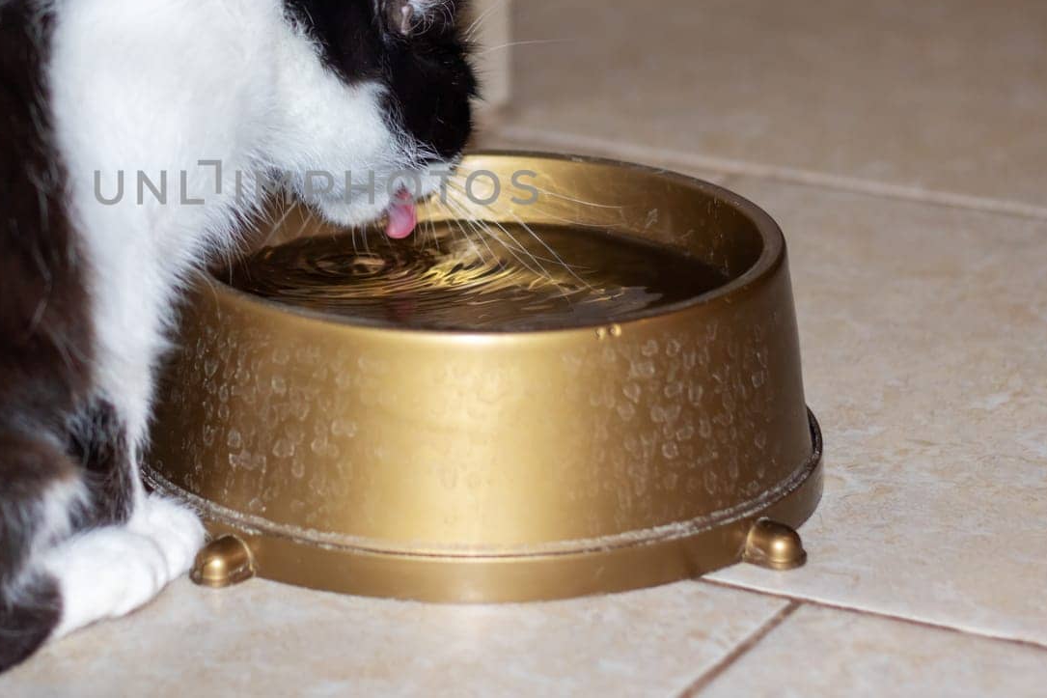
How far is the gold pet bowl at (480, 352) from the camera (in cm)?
143.0
